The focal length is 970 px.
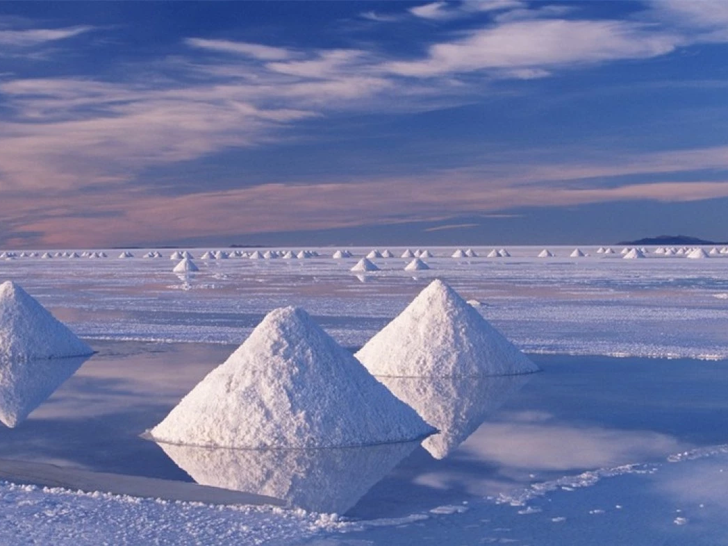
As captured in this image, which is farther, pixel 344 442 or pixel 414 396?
pixel 414 396

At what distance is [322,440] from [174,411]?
147 centimetres

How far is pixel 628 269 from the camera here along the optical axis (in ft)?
149

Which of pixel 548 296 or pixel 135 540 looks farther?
pixel 548 296

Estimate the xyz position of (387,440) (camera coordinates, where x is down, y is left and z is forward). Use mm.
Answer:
(1345, -187, 7744)

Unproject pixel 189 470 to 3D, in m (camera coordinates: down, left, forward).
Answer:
(1.41, 1.25, 6.92)

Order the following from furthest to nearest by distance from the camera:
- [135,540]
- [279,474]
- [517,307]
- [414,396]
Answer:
[517,307] → [414,396] → [279,474] → [135,540]

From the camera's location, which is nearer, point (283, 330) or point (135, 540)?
point (135, 540)

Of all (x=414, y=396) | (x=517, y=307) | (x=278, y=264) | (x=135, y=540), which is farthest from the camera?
(x=278, y=264)

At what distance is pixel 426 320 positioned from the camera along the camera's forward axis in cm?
1184

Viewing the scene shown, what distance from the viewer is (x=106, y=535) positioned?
5.39 m

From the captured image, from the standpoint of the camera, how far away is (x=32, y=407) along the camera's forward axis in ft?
31.5

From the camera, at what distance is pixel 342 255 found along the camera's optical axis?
253 ft

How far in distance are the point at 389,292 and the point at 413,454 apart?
20.2 m

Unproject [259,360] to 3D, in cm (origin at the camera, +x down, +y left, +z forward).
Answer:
(74, 88, 816)

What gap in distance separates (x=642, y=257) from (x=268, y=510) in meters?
67.5

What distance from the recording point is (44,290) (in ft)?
103

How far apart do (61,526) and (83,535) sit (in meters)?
0.26

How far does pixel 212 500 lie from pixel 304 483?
27.0 inches

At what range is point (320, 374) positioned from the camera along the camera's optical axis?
801 centimetres

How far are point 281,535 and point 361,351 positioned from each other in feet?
22.3

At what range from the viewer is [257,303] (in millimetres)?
23213

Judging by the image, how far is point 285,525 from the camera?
5527mm
